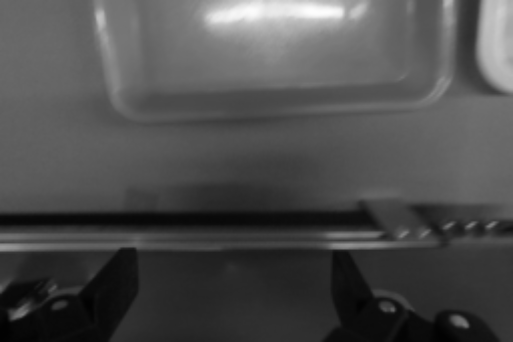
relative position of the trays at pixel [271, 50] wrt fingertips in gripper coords right: 0.020 m / up: 0.115 m / forward: 0.108 m
